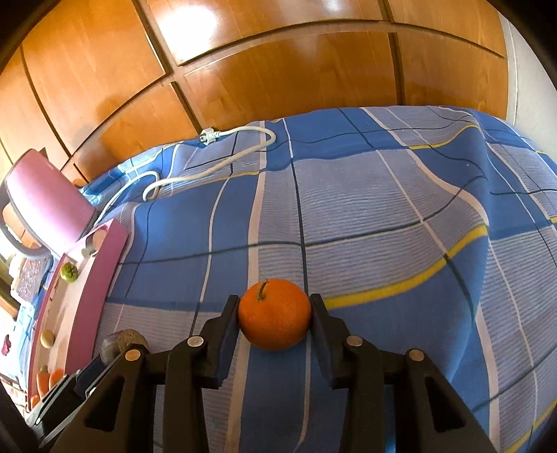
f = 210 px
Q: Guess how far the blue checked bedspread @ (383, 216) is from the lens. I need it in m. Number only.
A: 0.149
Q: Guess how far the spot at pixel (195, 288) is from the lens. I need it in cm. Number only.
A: 15.7
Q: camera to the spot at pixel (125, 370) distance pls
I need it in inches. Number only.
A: 2.1
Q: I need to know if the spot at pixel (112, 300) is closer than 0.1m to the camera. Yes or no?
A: No.
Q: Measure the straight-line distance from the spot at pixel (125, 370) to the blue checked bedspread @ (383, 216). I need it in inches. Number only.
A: 7.1
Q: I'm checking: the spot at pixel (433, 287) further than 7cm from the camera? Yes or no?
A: Yes.
